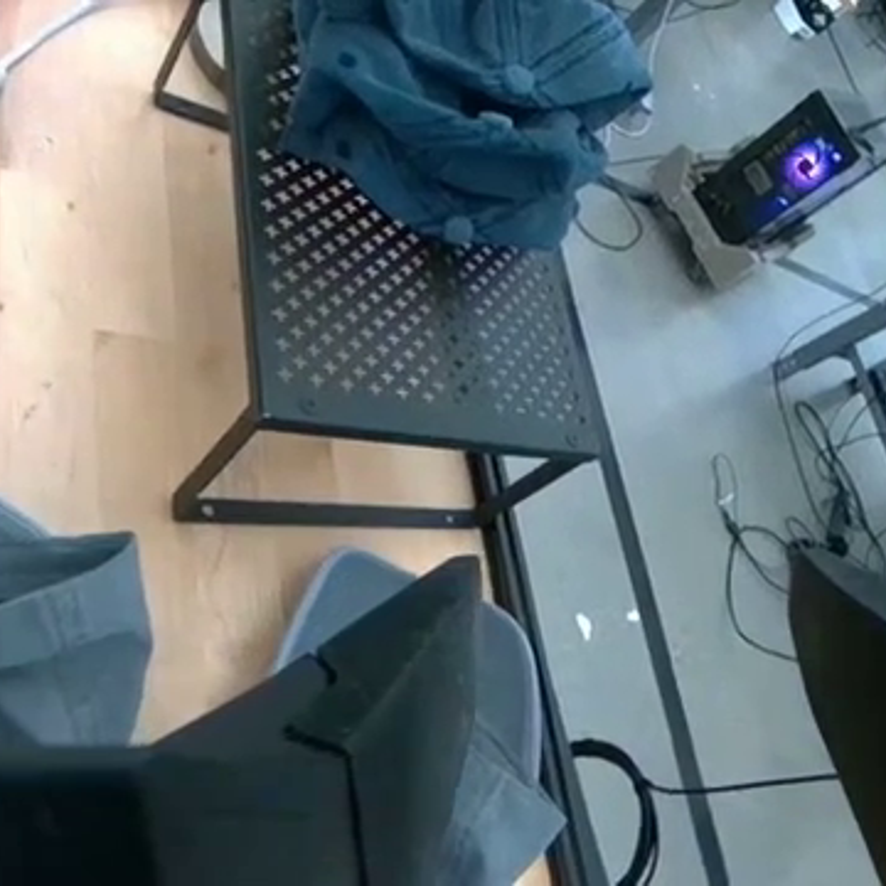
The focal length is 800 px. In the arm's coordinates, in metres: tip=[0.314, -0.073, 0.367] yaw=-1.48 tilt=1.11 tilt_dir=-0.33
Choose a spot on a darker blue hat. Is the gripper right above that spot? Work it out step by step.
Darker blue hat: at (458, 102)
Going straight down, the gripper lands at: (54, 856)
Error right in the picture ≈ 0.034 m
Error up in the picture ≈ 0.319 m
Picture right, in the arm's axes = (cos(yaw), sin(yaw)) = (cos(-1.48), sin(-1.48)) = (0.091, -0.996)
Picture up, in the arm's axes = (-sin(yaw), cos(yaw)) = (0.996, 0.091)
Move = error right × picture right + error up × picture up = 0.034 × (0.091, -0.996) + 0.319 × (0.996, 0.091) = (0.321, -0.005) m
Target = tip + move = (0.314, -0.073) + (0.321, -0.005) = (0.635, -0.078) m
Length of the move = √(0.321² + (-0.005)²) = 0.321 m
Lined up (within 0.02 m)? 0.321 ≥ 0.02, so no
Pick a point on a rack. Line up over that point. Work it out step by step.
Rack: at (409, 323)
Going straight down, the gripper lands at: (54, 856)
Error right in the picture ≈ 0.067 m
Error up in the picture ≈ 0.255 m
Picture right, in the arm's axes = (cos(yaw), sin(yaw)) = (cos(-1.48), sin(-1.48)) = (0.091, -0.996)
Picture up, in the arm's axes = (-sin(yaw), cos(yaw)) = (0.996, 0.091)
Move = error right × picture right + error up × picture up = 0.067 × (0.091, -0.996) + 0.255 × (0.996, 0.091) = (0.260, -0.044) m
Target = tip + move = (0.314, -0.073) + (0.260, -0.044) = (0.574, -0.117) m
Length of the move = √(0.260² + (-0.044)²) = 0.264 m
Already lined up (within 0.02 m)? 0.264 ≥ 0.02, so no
